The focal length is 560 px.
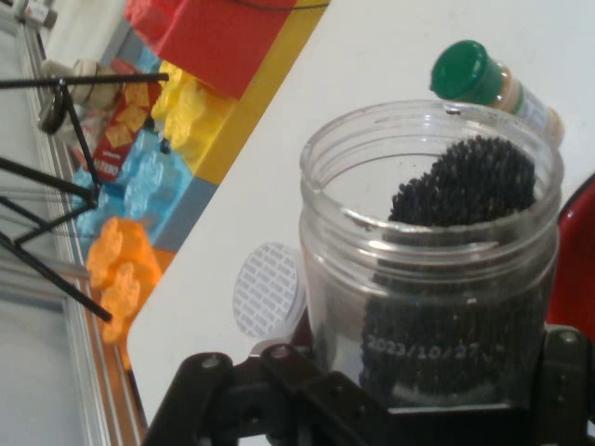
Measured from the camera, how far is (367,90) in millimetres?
533

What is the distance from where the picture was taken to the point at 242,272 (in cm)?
38.6

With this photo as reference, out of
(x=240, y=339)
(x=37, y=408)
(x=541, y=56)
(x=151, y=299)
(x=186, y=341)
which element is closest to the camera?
(x=541, y=56)

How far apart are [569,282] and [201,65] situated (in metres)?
0.675

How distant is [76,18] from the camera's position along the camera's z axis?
1.492m

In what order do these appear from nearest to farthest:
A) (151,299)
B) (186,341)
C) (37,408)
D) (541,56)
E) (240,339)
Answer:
(541,56)
(240,339)
(186,341)
(151,299)
(37,408)

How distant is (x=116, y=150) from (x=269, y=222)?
1.919 feet

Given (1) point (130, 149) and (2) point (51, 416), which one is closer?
(2) point (51, 416)

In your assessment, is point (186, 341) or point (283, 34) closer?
point (186, 341)

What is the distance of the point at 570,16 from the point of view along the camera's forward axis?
39.9 centimetres

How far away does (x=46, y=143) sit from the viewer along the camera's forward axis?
59.21 inches

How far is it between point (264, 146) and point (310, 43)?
0.410 feet

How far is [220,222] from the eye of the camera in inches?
25.72

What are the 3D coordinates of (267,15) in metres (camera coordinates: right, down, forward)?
(-0.049, -0.312, 0.853)

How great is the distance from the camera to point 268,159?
621 mm

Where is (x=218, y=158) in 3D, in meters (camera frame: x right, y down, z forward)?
(-0.135, -0.106, 0.942)

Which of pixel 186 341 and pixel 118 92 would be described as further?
pixel 118 92

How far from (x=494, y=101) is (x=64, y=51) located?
1.413m

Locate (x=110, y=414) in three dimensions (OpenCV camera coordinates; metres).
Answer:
(-0.270, 0.276, 0.809)

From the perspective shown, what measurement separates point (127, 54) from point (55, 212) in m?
0.381

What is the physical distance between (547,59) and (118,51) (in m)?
1.023

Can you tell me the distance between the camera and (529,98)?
349mm

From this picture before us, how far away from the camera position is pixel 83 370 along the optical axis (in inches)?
35.21
